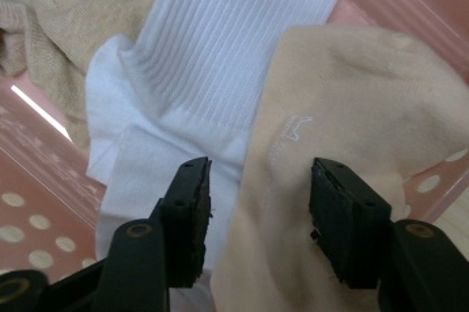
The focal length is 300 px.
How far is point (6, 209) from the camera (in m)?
0.122
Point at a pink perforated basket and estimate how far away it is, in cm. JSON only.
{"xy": [23, 197], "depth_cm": 13.4}
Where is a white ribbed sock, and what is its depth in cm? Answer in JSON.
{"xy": [176, 83], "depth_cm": 11.6}
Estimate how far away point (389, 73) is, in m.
0.102
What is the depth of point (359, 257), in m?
0.071
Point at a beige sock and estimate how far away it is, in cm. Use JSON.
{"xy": [370, 106], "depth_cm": 10.2}
